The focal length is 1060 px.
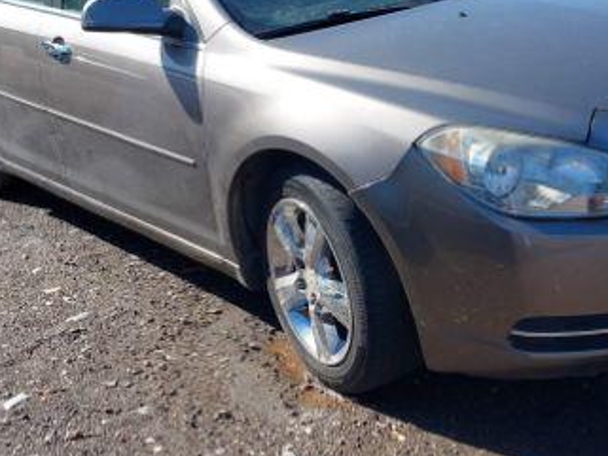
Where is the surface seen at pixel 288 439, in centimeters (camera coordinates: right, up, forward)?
(-5, -66, 340)

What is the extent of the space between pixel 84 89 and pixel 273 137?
4.32ft

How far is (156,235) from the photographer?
4.29 metres

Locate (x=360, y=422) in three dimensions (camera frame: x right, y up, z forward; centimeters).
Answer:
(18, -62, 343)

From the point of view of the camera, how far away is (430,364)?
3150 mm

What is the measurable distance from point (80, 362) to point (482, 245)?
188 cm

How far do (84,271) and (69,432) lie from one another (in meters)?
1.40

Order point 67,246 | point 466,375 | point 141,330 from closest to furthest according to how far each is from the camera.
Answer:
point 466,375
point 141,330
point 67,246

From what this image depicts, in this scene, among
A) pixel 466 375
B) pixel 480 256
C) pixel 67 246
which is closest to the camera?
pixel 480 256

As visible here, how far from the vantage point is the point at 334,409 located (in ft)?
11.6

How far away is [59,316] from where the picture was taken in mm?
4509

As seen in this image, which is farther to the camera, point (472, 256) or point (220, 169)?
point (220, 169)

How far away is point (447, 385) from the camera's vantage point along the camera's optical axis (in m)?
3.57

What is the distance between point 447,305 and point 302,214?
2.20 ft

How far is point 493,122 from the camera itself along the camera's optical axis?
2856mm

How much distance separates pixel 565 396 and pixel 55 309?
223 centimetres

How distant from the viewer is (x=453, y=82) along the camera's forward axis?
3.04 meters

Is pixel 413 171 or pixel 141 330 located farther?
pixel 141 330

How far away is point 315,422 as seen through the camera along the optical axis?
137 inches

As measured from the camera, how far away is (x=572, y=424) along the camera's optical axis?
3248 millimetres

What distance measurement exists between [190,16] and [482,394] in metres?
1.65

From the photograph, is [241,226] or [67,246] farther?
[67,246]

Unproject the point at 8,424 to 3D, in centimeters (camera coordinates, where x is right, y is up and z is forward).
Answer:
(-100, -66, 373)
